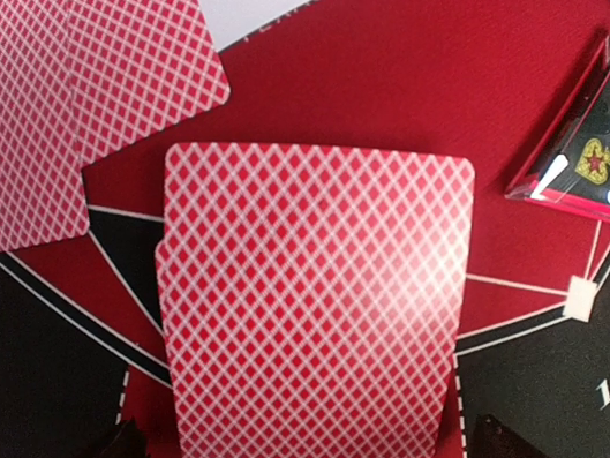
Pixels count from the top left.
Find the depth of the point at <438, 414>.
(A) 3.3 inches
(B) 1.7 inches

A

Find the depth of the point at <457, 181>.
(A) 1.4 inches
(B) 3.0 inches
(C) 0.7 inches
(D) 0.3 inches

B

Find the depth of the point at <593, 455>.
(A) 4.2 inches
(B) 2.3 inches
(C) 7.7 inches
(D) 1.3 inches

A

